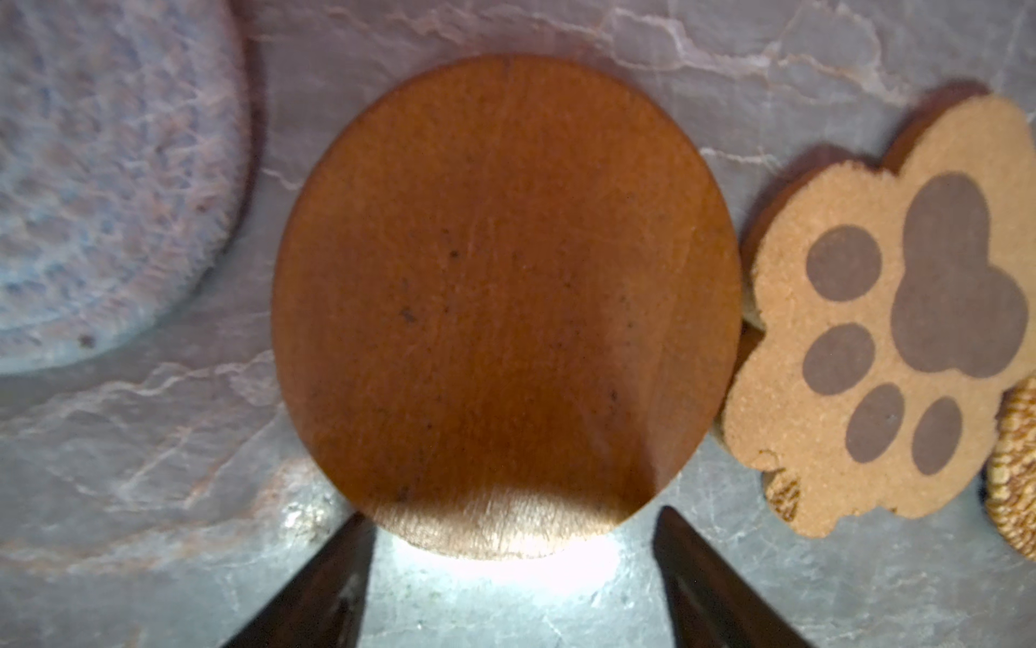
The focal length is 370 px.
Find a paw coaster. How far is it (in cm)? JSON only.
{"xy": [893, 271], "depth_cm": 10.4}
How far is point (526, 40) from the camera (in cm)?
8.3
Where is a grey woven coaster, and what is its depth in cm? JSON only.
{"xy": [124, 93], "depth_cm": 6.8}
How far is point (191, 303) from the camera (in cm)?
8.1
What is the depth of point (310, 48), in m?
0.077
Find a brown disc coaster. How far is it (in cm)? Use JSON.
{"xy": [509, 279], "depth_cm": 8.1}
